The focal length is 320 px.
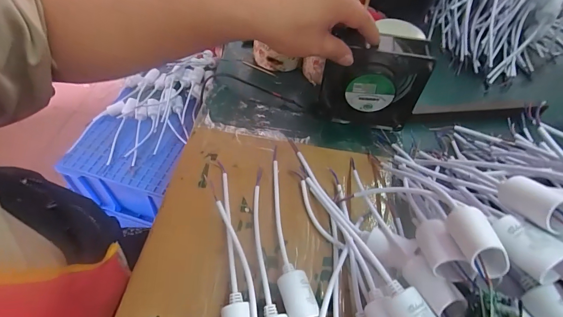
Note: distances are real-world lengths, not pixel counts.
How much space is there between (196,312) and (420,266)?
19.7cm

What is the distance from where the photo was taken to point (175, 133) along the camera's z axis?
800mm

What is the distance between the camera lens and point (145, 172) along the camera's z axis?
735 mm

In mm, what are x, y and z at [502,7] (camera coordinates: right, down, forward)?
(342, -233, 502)

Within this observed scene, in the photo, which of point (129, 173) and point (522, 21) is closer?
point (522, 21)

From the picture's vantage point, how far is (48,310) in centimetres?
22.8

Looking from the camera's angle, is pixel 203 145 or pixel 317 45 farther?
pixel 203 145

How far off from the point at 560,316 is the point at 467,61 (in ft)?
1.437

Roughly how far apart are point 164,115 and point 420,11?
612 mm

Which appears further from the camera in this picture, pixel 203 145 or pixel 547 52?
pixel 547 52

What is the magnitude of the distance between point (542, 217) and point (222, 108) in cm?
36.6

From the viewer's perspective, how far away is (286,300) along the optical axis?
0.285 metres

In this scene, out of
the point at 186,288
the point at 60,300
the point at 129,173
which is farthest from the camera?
the point at 129,173

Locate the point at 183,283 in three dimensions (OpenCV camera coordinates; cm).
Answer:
(-9.4, 11.9, 31.0)

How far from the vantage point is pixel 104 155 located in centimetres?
76.0

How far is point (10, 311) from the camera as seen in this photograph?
0.682ft

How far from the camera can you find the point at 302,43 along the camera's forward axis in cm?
30.7

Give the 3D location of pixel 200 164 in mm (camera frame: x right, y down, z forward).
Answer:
(-98, 8, 395)

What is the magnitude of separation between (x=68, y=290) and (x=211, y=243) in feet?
0.408

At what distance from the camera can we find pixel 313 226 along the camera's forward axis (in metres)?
0.355

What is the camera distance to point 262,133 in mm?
433

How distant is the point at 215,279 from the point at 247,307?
4.6 cm

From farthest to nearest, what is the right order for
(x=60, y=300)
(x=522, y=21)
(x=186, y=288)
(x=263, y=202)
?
(x=522, y=21) → (x=263, y=202) → (x=186, y=288) → (x=60, y=300)
